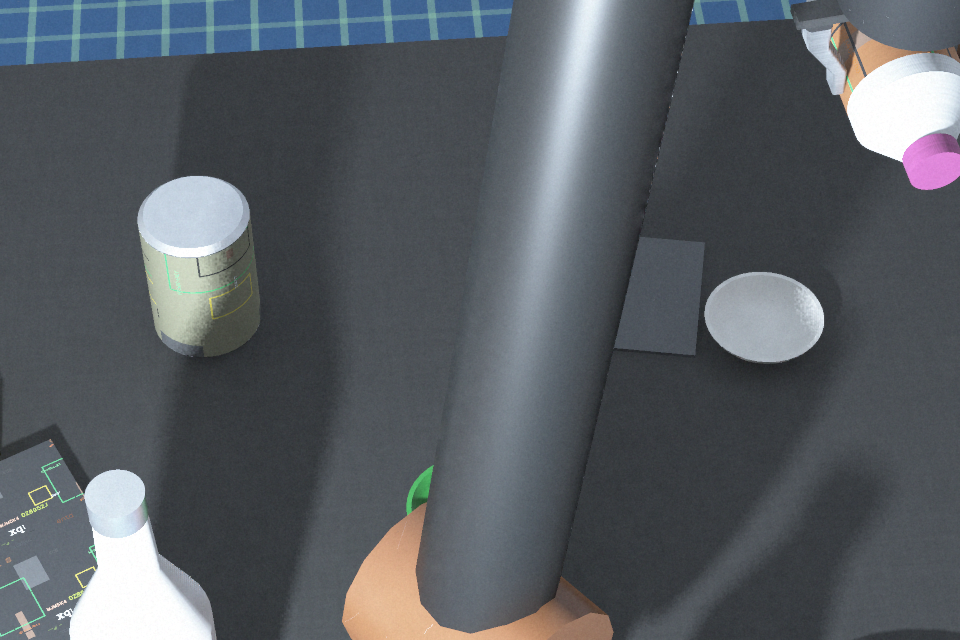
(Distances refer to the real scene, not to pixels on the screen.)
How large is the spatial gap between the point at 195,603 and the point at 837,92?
434mm

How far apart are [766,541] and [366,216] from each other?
392 mm

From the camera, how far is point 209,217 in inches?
61.54

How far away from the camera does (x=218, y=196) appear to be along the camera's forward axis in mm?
1576

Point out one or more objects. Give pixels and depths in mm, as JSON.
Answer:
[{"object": "bowl", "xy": [764, 317], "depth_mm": 1644}]

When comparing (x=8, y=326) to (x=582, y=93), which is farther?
(x=8, y=326)

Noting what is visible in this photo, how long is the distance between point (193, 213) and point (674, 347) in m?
0.340

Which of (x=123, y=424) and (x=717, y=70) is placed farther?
(x=717, y=70)

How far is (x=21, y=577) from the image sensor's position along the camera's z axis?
4.892 ft

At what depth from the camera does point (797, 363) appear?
162.2cm

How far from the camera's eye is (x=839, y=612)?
4.886ft

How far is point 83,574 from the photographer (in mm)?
1492

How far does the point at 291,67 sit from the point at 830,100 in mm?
410

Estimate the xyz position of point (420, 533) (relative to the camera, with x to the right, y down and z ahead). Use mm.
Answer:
(-32, 113, 1259)

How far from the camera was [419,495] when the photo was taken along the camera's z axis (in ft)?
4.798

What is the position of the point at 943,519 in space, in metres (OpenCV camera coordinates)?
(0.300, 0.129, 1.536)

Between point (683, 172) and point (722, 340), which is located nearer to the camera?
point (722, 340)

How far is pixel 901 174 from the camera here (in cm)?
173.9
